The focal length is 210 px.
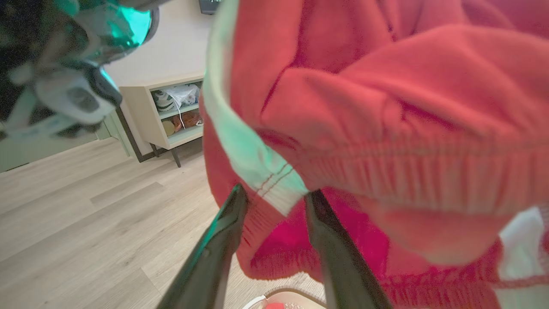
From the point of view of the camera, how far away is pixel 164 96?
1.454 metres

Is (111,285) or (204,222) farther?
(204,222)

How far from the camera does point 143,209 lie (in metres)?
1.009

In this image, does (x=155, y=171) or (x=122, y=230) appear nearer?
(x=122, y=230)

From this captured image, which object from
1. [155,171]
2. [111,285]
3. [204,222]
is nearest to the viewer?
[111,285]

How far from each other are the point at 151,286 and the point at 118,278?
134mm

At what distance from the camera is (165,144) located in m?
1.422

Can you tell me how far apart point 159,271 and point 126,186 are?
29.73 inches

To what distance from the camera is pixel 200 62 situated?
183.9cm

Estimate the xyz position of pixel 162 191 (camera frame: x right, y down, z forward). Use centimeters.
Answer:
(-59.7, 20.0, 113.7)

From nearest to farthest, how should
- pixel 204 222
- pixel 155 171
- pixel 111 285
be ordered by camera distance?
pixel 111 285, pixel 204 222, pixel 155 171

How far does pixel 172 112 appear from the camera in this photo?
1476 mm

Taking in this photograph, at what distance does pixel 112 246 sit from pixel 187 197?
344 mm

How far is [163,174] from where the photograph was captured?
4.301ft

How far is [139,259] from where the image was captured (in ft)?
2.458

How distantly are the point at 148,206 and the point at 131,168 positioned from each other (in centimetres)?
57.2

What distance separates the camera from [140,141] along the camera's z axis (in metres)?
1.539

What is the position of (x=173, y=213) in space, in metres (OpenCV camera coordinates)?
(-0.451, 0.271, 0.956)

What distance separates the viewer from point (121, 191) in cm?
119.4

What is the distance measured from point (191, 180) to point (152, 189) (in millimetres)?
214

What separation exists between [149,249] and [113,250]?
0.158 metres

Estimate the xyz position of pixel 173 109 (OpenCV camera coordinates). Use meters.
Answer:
(-0.711, -0.318, 1.506)
